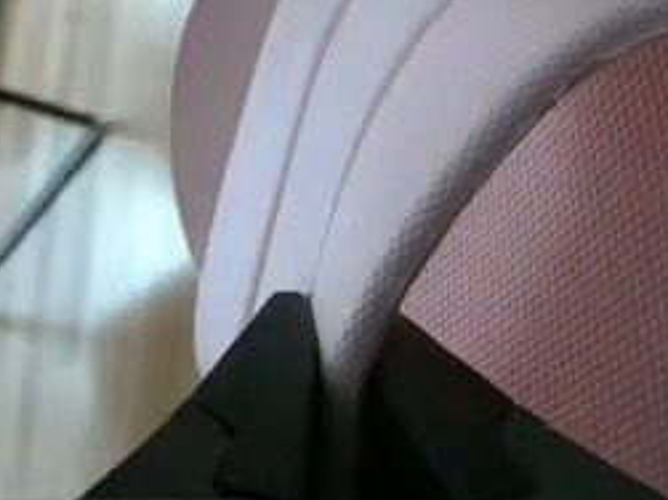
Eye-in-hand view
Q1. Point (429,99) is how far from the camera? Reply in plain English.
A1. Around 3.8 inches.

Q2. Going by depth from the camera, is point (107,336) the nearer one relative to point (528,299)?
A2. no

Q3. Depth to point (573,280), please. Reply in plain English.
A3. 5.7 inches from the camera.

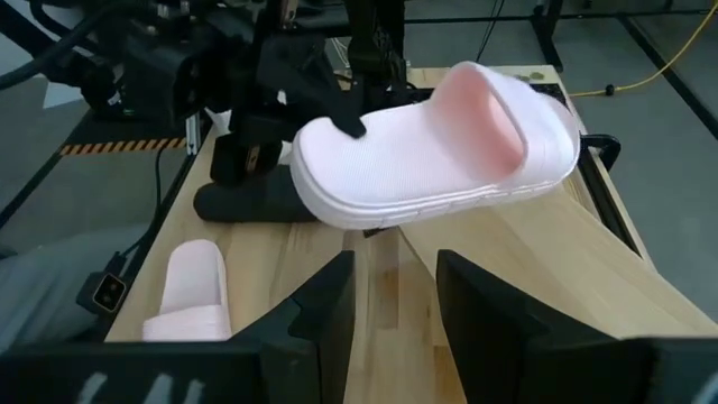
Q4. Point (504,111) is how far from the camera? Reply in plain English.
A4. Around 9.6 inches.

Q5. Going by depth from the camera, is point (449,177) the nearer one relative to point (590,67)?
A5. yes

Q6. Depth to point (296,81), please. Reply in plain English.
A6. 9.1 inches from the camera.

